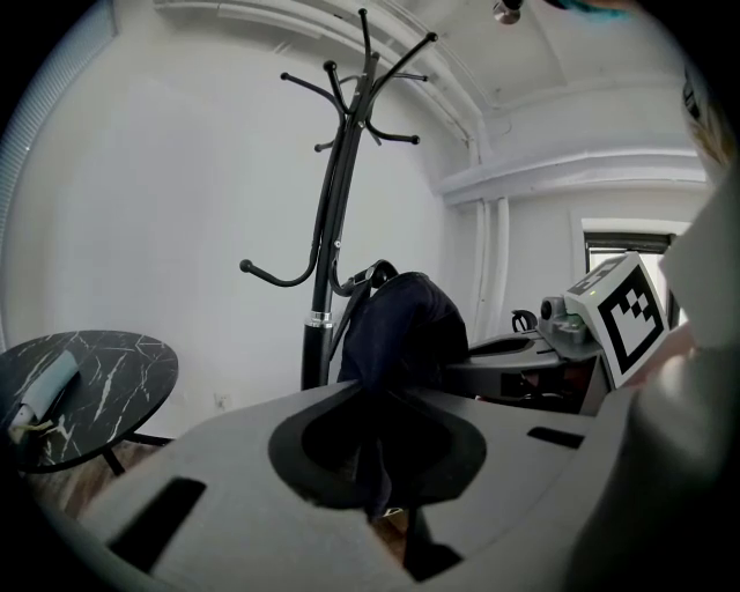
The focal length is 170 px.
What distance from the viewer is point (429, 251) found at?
55.78 inches

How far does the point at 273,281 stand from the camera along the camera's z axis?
0.824ft

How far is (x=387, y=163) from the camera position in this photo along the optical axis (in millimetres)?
1088

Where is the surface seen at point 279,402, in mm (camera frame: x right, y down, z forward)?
(-43, 51, 69)

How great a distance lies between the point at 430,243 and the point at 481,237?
0.448 m

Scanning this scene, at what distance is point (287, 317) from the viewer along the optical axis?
83.1cm

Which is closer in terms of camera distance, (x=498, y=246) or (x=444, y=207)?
(x=498, y=246)

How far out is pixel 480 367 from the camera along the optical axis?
114mm

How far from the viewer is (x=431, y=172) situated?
1370mm

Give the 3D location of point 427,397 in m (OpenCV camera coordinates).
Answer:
(0.029, 0.053, 0.081)

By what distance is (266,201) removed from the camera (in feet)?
2.330

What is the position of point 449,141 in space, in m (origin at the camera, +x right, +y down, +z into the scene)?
(0.880, -1.730, 1.492)

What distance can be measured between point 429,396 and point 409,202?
1410 mm

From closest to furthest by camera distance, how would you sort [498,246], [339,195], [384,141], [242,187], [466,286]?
[339,195] → [242,187] → [384,141] → [498,246] → [466,286]

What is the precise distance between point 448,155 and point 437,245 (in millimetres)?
1090

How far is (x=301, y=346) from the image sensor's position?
0.880m

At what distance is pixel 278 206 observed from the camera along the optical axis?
745 millimetres

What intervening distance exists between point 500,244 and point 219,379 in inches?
80.50

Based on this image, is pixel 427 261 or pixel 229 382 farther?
pixel 427 261

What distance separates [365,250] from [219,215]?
0.800 m

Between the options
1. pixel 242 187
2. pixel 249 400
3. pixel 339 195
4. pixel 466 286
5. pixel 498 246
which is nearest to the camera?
pixel 339 195

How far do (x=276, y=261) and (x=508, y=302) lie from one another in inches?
65.53

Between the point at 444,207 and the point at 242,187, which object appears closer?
the point at 242,187
